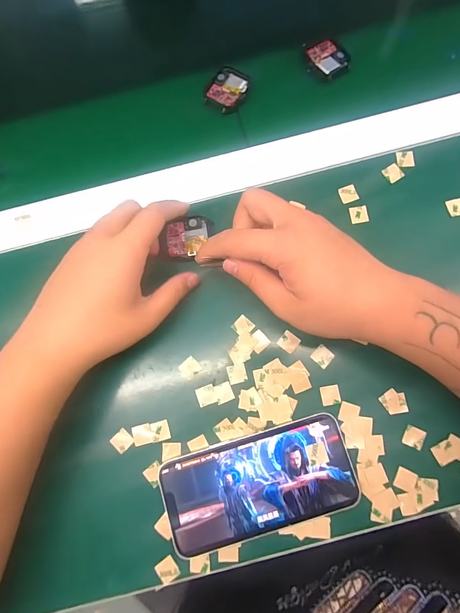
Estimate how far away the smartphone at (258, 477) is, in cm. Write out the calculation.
Edges: (167, 515), (349, 456)
Physical size parallel to the image plane ~ 14.8 cm
Size in the image = sqrt((349 - 167)**2 + (515 - 456)**2) = 191 px
Focal length ~ 340 px
Depth = focal length * physical size / size in the image = 340 * 14.8 / 191 = 26.3 cm
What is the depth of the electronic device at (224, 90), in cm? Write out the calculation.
Edges: (238, 71), (215, 107)
Physical size parallel to the image plane ~ 4.2 cm
Size in the image = sqrt((238 - 215)**2 + (107 - 71)**2) = 43 px
Depth = focal length * physical size / size in the image = 340 * 4.2 / 43 = 33.2 cm
